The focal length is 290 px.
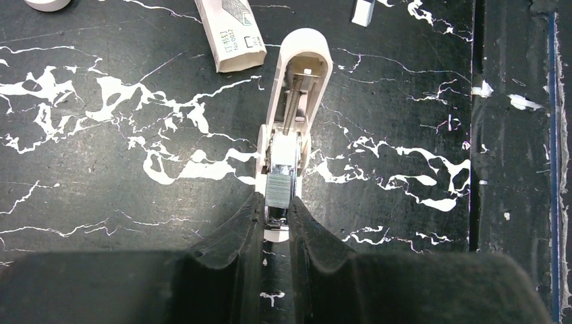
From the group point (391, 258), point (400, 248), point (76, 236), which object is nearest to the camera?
point (391, 258)

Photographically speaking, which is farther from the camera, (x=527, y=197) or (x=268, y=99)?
(x=527, y=197)

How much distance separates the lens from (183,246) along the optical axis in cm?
16.5

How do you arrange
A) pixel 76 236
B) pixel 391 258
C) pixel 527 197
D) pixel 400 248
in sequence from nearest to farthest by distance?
pixel 391 258 → pixel 76 236 → pixel 400 248 → pixel 527 197

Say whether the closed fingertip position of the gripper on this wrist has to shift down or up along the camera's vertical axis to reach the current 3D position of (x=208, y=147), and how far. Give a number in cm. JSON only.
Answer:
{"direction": "up", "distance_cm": 2.8}

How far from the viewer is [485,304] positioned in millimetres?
30

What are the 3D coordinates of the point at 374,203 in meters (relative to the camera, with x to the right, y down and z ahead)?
(0.061, 0.025, 0.189)

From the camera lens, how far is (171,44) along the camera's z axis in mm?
180

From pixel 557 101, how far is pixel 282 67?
0.801ft

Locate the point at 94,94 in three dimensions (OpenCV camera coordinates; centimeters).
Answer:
(-10.8, -4.1, 16.8)

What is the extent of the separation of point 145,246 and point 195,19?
0.465ft

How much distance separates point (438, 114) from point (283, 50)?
0.465 feet

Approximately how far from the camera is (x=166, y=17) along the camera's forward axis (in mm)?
182

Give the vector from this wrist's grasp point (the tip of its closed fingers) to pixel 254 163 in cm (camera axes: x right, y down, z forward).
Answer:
(-1.4, -1.8, 3.0)

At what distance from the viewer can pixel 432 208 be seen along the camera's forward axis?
0.20 meters

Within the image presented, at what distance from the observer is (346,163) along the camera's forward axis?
190 millimetres

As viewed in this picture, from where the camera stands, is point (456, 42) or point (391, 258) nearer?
point (391, 258)

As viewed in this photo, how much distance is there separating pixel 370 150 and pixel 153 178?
0.449 feet

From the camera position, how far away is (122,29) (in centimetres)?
17.6

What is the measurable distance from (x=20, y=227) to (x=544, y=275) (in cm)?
33.5

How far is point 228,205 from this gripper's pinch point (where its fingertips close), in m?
0.04

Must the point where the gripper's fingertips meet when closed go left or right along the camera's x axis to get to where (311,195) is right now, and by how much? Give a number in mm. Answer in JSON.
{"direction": "right", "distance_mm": 22}

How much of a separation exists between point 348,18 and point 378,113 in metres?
0.07

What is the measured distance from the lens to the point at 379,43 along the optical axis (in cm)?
20.8

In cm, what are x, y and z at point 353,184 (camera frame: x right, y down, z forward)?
(4.7, 1.3, 18.8)

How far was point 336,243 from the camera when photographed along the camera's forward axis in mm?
86

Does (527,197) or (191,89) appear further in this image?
(527,197)
